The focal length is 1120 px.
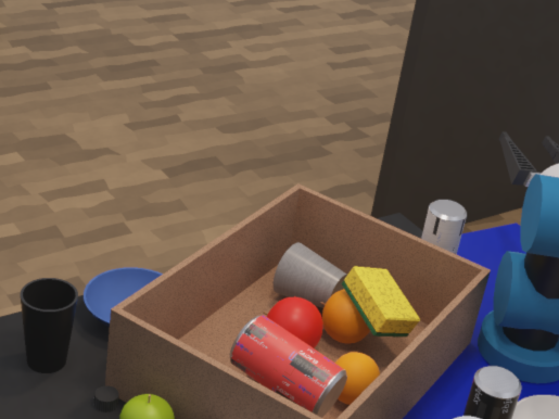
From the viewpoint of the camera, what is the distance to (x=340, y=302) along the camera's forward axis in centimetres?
144.4

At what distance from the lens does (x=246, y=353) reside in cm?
125.2

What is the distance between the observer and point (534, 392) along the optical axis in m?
1.45

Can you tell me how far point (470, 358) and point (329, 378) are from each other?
1.091 ft

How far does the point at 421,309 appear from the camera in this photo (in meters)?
1.53

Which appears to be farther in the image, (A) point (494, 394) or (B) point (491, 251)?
(B) point (491, 251)

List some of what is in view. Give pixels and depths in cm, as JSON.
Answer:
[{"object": "cup", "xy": [48, 325], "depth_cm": 131.1}, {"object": "can", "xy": [288, 366], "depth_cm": 123.5}, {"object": "sponge", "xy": [380, 302], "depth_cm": 140.0}]

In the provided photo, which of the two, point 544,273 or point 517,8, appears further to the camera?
point 517,8

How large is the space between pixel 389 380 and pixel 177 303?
0.967 ft

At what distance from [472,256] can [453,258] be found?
24.2 centimetres

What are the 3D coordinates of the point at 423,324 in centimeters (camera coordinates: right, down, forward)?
(19.7, 15.7, 153.8)

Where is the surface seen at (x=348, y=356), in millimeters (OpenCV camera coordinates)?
(84, 177, 1357)

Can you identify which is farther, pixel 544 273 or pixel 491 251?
pixel 491 251

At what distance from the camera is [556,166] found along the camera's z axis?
5.242 ft

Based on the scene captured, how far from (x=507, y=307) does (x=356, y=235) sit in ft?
0.79

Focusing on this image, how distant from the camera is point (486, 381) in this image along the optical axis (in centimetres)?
124.0

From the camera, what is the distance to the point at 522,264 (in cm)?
142.9

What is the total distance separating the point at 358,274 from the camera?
4.685 ft
